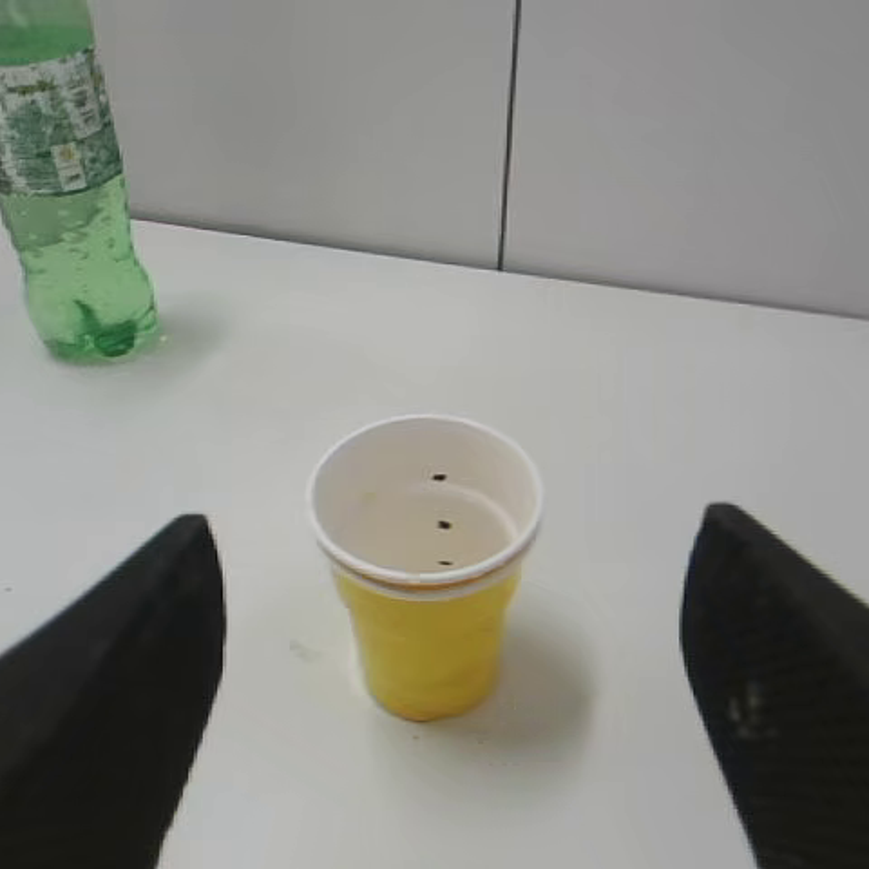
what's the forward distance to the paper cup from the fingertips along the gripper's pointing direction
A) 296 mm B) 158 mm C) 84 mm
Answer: B)
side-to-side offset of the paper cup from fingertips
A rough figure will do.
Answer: 9 mm to the left.
